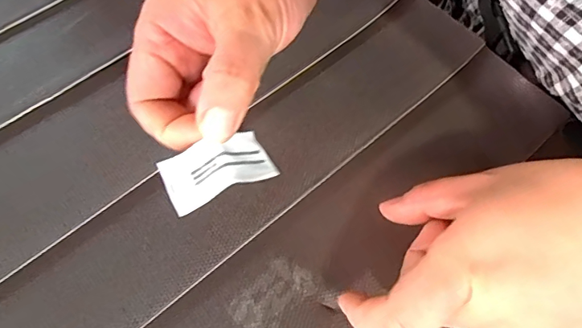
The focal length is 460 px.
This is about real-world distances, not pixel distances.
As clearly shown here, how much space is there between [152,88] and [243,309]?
125 millimetres

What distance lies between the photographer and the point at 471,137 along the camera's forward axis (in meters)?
0.304

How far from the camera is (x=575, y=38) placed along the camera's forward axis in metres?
0.191

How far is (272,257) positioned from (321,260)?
0.092 feet

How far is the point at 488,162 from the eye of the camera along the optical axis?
11.69 inches

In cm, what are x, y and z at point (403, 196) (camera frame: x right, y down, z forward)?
(6.1, 1.7, 24.8)

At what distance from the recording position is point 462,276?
0.182 metres

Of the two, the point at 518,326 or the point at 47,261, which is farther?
the point at 47,261

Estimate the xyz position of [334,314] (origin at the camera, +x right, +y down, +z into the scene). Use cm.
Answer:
(2.4, 8.2, 25.3)

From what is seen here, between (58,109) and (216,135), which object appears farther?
(58,109)

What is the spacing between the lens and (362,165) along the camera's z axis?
0.294 metres

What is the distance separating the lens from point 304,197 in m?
0.281

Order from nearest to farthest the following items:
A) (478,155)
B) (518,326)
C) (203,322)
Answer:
(518,326) < (203,322) < (478,155)

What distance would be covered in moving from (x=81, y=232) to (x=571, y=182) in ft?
0.823

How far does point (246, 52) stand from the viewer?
0.191m

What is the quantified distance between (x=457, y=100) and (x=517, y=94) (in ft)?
0.131

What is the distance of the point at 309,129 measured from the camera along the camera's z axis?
0.987 feet

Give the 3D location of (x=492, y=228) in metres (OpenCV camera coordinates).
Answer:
(0.082, 0.026, 0.188)

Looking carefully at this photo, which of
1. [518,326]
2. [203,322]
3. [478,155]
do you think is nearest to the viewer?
[518,326]

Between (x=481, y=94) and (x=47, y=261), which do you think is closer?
(x=47, y=261)

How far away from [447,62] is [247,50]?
189mm

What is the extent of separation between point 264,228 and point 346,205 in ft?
0.170

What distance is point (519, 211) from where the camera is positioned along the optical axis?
7.46 inches
